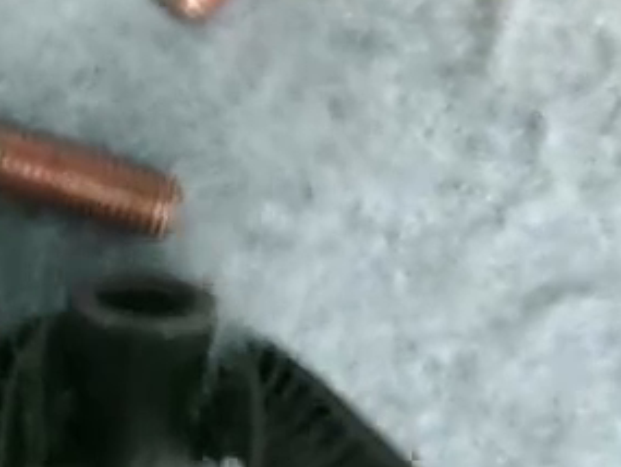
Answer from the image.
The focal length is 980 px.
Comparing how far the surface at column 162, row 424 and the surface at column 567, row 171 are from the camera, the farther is the surface at column 567, row 171.
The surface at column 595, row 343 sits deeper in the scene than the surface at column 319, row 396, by 4.4 cm.
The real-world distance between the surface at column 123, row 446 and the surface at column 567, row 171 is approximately 8.4 cm.
